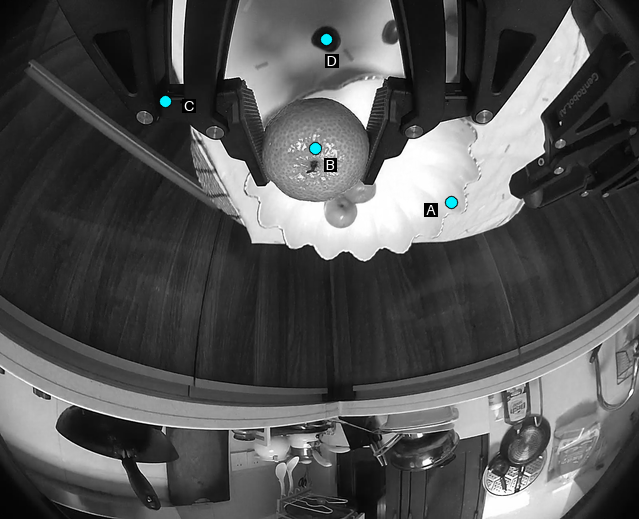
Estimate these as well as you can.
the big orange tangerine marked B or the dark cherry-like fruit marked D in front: the big orange tangerine
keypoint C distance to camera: 5.9 centimetres
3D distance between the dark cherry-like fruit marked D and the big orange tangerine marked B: 17.2 centimetres
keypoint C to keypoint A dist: 34.0 centimetres
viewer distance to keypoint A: 30.2 centimetres
